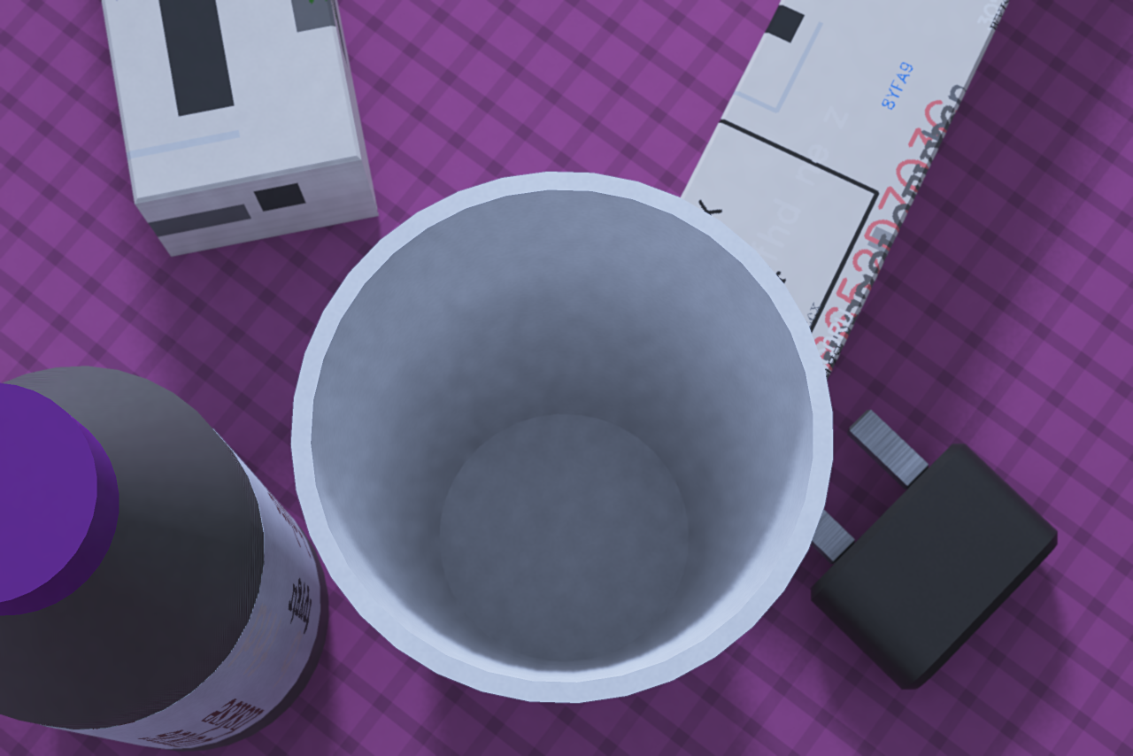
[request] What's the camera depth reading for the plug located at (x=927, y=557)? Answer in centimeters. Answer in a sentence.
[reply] The plug located at (x=927, y=557) is at a depth of 38.4 centimetres.
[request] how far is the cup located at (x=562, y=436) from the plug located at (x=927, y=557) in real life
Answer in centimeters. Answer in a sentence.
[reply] From the plug located at (x=927, y=557) to the cup located at (x=562, y=436) it is 7.9 centimetres.
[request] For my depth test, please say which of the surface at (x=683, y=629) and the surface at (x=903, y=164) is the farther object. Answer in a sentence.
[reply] Of the surface at (x=683, y=629) and the surface at (x=903, y=164), the more distant from the viewpoint is the surface at (x=903, y=164).
